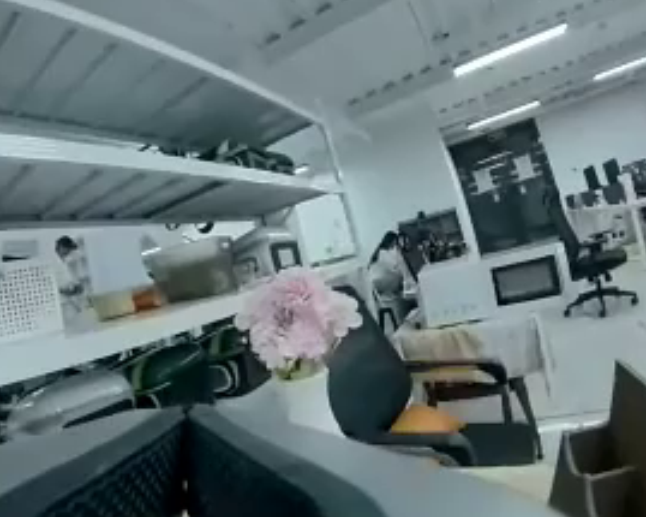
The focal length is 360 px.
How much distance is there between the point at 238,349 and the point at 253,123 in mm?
1195

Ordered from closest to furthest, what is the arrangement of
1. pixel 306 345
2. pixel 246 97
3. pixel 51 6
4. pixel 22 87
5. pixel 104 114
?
pixel 306 345
pixel 51 6
pixel 22 87
pixel 104 114
pixel 246 97

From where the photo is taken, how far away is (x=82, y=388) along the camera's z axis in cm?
77.3

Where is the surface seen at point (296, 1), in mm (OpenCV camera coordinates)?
(-77, -1884, 2374)

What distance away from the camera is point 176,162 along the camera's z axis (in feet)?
3.092

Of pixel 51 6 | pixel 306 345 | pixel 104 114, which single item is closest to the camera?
pixel 306 345

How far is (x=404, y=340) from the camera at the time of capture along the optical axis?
5.711ft

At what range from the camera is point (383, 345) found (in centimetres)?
131.6

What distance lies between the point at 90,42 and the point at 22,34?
0.204 metres

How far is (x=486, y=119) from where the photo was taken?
15.588 feet

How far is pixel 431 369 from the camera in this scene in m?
1.340

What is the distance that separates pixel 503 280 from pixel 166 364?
1386mm

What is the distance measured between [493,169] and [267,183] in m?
4.630

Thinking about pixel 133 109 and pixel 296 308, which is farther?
pixel 133 109

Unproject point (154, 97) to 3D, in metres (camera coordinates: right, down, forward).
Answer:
(-0.645, -0.659, 1.269)

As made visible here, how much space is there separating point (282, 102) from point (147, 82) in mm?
730

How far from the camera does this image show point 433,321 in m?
1.736

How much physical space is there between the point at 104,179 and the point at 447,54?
13.994 feet

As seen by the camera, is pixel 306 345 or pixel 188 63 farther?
pixel 188 63

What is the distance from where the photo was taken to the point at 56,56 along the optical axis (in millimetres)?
799

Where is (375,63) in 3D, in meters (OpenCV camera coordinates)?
(0.662, -2.042, 3.745)

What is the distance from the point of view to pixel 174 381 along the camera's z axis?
1056mm

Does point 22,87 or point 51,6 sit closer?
point 51,6
